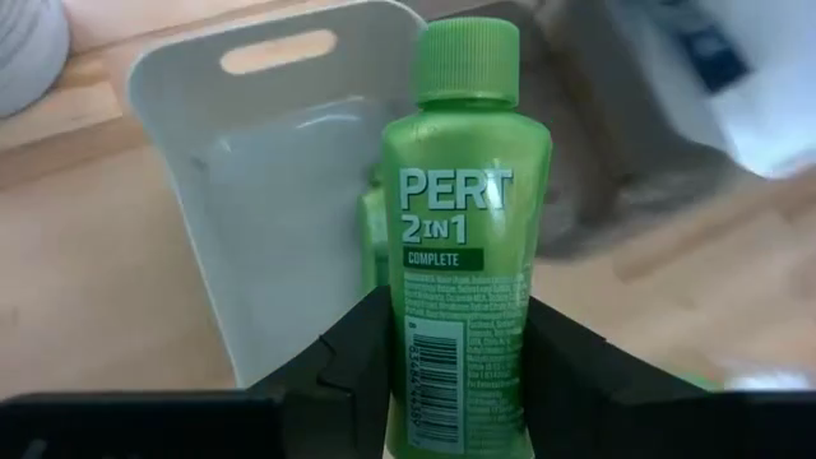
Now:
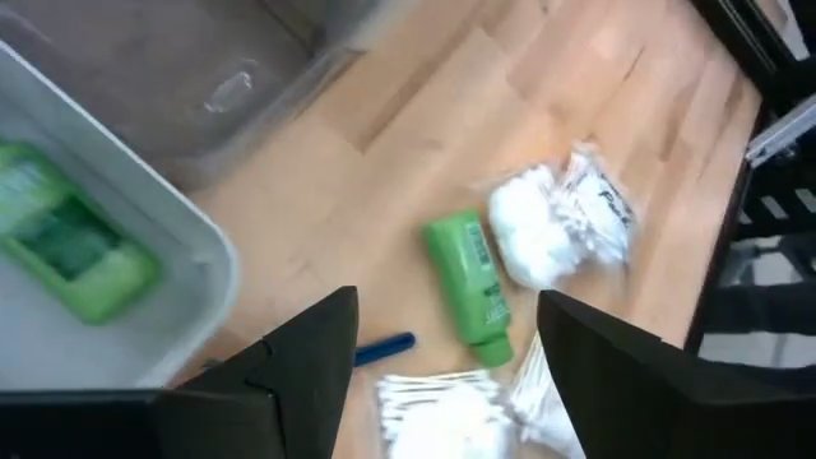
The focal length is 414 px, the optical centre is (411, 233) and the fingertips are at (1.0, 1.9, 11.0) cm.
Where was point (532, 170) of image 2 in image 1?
[788, 375]
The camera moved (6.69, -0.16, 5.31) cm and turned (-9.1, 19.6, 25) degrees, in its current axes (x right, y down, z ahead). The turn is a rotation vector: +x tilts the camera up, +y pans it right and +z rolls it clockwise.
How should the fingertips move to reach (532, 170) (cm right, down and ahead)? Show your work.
Match in image 1: (788, 375)
Lens distortion: small
With the camera's turn undone = (788, 375) rotated by (9.1, -19.6, -25) degrees = (590, 178)
Parallax in x = 590 - 532 = 58 px
Pixels from centre = 590 - 411 = 179 px
Depth = (focal length * move right - pixels from centre * move ahead) / parallax = (414 * 6.69 - 179 * 5.31) / 58 = (2769.66 - 950.49) / 58 = 1819.17 / 58 = 31.4 cm
Right of the camera = (x - centre x) * depth / focal length = (532 - 411) * 31.4 / 414 = 9.2 cm
Down from the camera = (y - centre y) * depth / focal length = (170 - 233) * 31.4 / 414 = -4.8 cm
Offset = (right, down, depth) - fingertips = (9.2, -4.8, 31.4) - (1.0, 1.9, 11.0) = (8.2, -6.7, 20.4) cm
Would the fingertips close on that exact spot? no
